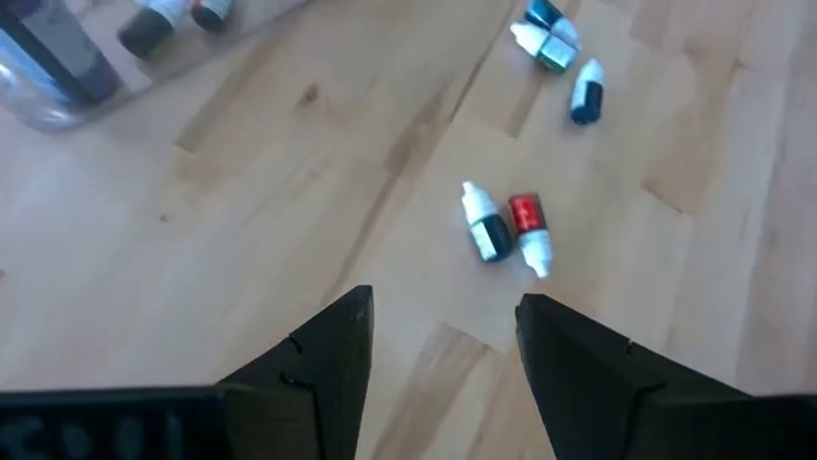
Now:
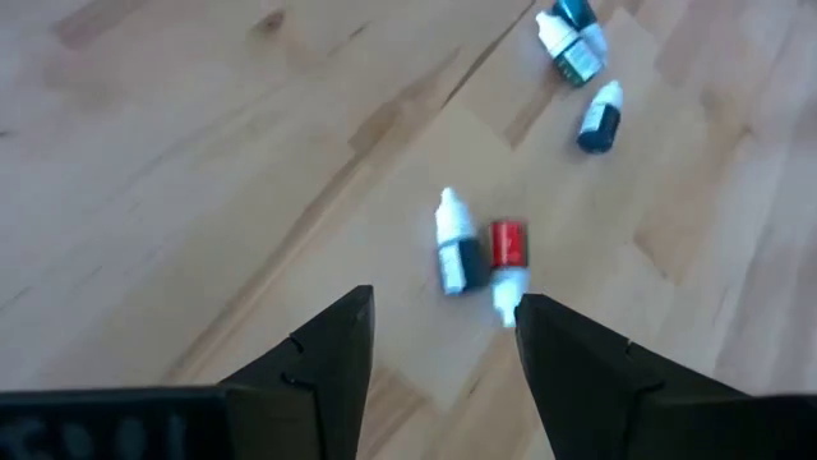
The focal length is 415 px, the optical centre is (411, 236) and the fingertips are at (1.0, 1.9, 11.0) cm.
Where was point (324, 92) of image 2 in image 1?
[357, 135]
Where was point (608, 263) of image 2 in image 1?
[622, 211]
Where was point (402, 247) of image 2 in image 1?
[442, 233]
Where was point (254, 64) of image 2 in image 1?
[303, 130]
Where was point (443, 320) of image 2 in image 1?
[486, 282]
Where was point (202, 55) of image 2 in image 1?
[268, 134]
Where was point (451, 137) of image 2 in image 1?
[462, 141]
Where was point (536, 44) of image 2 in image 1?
[517, 49]
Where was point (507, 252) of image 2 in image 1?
[526, 220]
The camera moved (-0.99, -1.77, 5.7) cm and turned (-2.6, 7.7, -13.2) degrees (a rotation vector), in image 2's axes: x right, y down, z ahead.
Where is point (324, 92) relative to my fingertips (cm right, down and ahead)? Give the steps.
Same point in image 1: (357, 135)
Lens distortion: small
Without the rotation = (357, 135) rotated by (2.6, -7.7, 13.2) degrees = (326, 96)
Parallax in y = 96 - 92 = 4 px, too small to triangulate
Depth by eye ≈ 20.7 cm
Right of the camera = (x - centre x) · depth / focal length = (324 - 411) · 20.7 / 415 = -4.3 cm
Down from the camera = (y - centre y) · depth / focal length = (92 - 236) · 20.7 / 415 = -7.2 cm
From the fingertips = (right, down, depth) - fingertips = (-4.3, -7.2, 20.7) - (1.0, 1.9, 11.0) = (-5.3, -9.1, 9.7) cm
If I closed now, would that point be between the fingertips? no
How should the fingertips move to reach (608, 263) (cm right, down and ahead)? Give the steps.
Same point in image 1: (622, 211)
Lens distortion: small
Without the rotation = (622, 211) rotated by (2.6, -7.7, 13.2) degrees = (559, 234)
Parallax in x = 559 - 608 = -49 px
Pixels from centre = 559 - 411 = 148 px
Depth = (focal length · move right - pixels from centre · move ahead) / parallax = (415 · (-0.99) - 148 · 5.7) / (-49) = (-410.85 - 843.6) / (-49) = -1254.45 / (-49) = 25.6 cm
Right of the camera = (x - centre x) · depth / focal length = (608 - 411) · 25.6 / 415 = 12.2 cm
Down from the camera = (y - centre y) · depth / focal length = (263 - 236) · 25.6 / 415 = 1.7 cm
From the fingertips = (right, down, depth) - fingertips = (12.2, 1.7, 25.6) - (1.0, 1.9, 11.0) = (11.2, -0.2, 14.6) cm
If I closed now, would that point be between the fingertips? no
